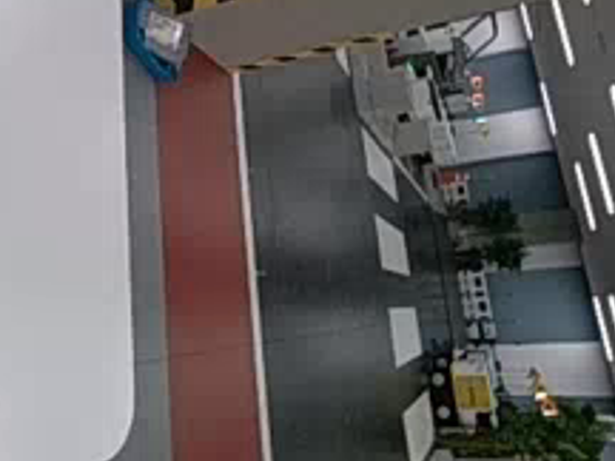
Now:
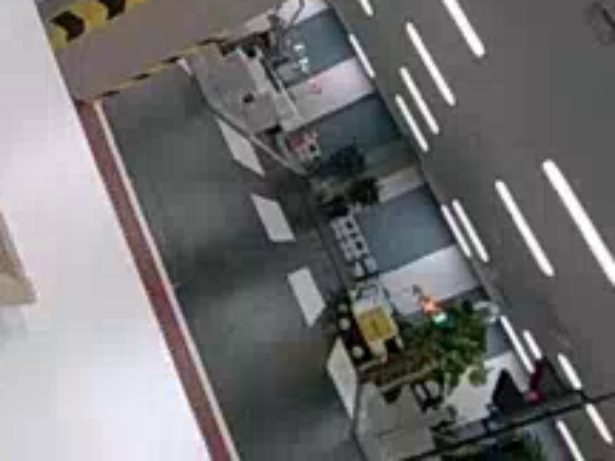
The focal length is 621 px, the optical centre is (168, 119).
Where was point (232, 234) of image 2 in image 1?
[340, 249]
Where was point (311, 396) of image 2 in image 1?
[375, 435]
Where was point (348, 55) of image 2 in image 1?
[533, 104]
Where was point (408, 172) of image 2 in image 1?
[564, 248]
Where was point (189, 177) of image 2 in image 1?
[311, 176]
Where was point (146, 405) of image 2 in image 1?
[69, 323]
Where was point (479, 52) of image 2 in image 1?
out of view
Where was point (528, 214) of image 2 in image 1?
out of view
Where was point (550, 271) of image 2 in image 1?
out of view
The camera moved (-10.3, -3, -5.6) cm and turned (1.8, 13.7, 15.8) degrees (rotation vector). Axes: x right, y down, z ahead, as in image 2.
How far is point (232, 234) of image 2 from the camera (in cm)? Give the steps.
Match in image 1: (340, 249)
Lens distortion: small
Corrected for the turn = (340, 249) rotated by (-1.8, -13.7, -15.8) degrees = (220, 233)
Parallax in x = 220 - 232 = -12 px
Pixels from centre = 220 - 168 = 52 px
Depth = (focal length * move right - pixels from centre * move ahead) / parallax = (621 * (-10.3) - 52 * (-5.6)) / (-12) = (-6396.3 - (-291.2)) / (-12) = -6105.1 / (-12) = 508.8 cm
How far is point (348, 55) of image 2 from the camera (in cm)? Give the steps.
Match in image 1: (533, 104)
Lens distortion: small
Corrected for the turn = (533, 104) rotated by (-1.8, -13.7, -15.8) degrees = (343, 54)
Parallax in x = 343 - 348 = -5 px, too small to triangulate
Depth by eye ~ 1204.0 cm
